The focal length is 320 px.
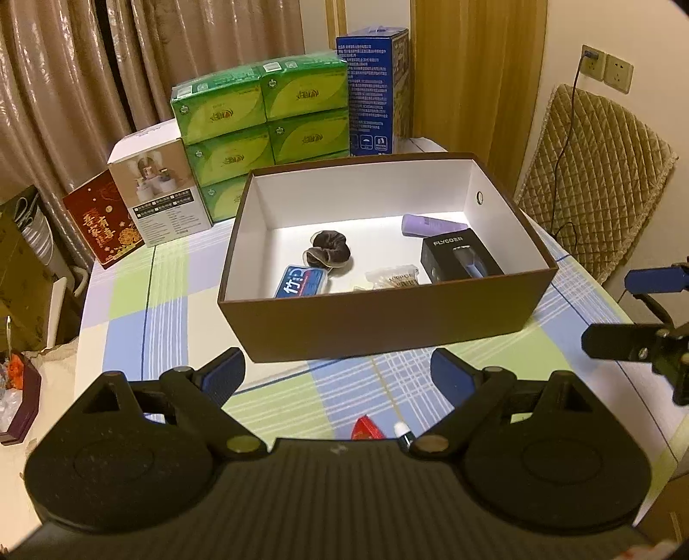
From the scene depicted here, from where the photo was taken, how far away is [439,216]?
0.509m

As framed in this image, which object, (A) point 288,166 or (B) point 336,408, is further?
(A) point 288,166

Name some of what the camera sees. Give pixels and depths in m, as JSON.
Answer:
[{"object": "blue-labelled packet", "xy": [302, 282], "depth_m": 0.394}, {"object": "brown storage box", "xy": [388, 319], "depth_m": 0.302}, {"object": "black FLYCO carton", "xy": [459, 261], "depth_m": 0.382}, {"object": "lilac tube", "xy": [431, 225], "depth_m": 0.462}, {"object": "dark scrunchie", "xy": [330, 254], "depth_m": 0.417}, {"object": "checked worktop", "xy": [129, 310], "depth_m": 0.414}]

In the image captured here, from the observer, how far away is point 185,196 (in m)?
0.468

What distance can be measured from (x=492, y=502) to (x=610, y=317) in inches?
19.06

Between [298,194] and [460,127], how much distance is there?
54.3cm

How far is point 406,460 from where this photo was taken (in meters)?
0.055

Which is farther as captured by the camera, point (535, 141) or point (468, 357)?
point (535, 141)

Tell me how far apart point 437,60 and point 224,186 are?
1.779 ft

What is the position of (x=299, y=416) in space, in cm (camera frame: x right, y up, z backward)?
(-4.1, -14.8, -31.3)

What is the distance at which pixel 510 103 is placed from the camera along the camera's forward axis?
0.748 m

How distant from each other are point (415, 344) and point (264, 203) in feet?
0.989

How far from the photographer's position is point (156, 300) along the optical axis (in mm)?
427

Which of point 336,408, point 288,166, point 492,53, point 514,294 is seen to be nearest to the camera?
point 514,294

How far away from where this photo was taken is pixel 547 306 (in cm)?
37.7

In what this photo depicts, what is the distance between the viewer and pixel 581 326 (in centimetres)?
34.6

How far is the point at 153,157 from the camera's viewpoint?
0.400m

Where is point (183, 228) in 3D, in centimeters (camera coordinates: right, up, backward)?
(-26.8, 8.1, -50.8)
